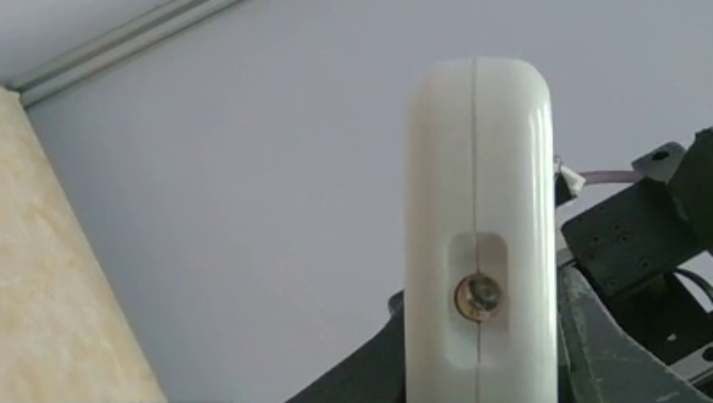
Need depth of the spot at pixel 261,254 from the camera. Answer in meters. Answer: 0.888 m
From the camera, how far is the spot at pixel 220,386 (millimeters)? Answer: 877 mm
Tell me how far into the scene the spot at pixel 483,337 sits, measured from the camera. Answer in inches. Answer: 3.3 in
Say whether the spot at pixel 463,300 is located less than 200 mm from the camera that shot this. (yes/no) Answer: yes
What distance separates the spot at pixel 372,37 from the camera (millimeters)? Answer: 901 mm
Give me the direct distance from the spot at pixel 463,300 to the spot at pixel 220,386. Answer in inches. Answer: 32.7 in
